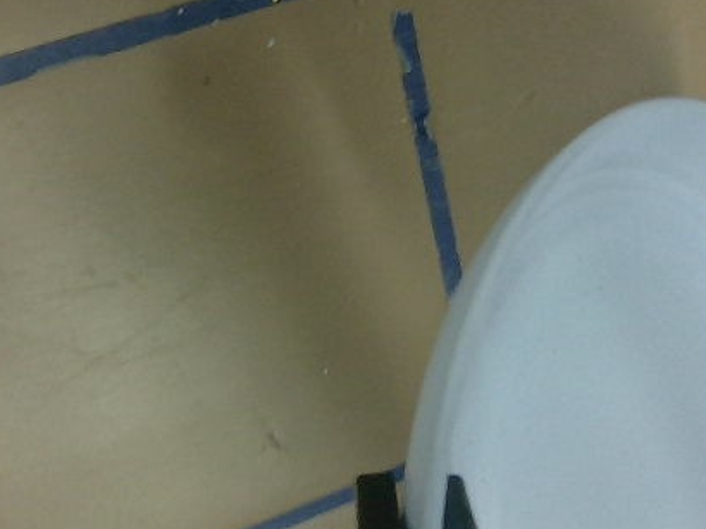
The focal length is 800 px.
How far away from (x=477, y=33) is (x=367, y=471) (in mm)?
218

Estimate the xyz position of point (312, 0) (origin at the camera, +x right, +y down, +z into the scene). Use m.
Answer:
(-0.016, -0.106, 0.319)

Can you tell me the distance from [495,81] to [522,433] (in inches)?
7.99

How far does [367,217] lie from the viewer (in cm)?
35.8

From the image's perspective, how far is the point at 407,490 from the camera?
152 mm

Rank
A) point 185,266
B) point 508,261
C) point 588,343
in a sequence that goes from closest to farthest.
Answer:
point 508,261
point 588,343
point 185,266

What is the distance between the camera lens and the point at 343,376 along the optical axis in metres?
0.382

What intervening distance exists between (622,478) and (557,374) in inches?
1.72

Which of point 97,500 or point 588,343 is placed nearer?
point 588,343

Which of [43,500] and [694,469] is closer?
[694,469]

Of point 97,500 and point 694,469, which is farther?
point 97,500

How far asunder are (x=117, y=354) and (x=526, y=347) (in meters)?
0.214

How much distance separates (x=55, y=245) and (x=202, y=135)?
0.074 meters

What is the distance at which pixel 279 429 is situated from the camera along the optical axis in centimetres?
38.2

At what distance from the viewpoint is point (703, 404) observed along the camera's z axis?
223mm

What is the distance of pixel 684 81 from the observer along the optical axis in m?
0.378

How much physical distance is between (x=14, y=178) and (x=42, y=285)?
4.6 centimetres

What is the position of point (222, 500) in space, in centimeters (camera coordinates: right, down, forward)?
(-6.3, 11.3, 38.7)

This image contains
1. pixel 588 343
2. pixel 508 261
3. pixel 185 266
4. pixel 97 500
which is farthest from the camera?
pixel 97 500

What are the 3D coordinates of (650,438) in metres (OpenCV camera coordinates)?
(0.082, 0.048, 0.223)

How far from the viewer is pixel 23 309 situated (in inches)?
12.95

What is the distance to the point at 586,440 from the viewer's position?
21.0cm

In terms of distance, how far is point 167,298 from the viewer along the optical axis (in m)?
0.345
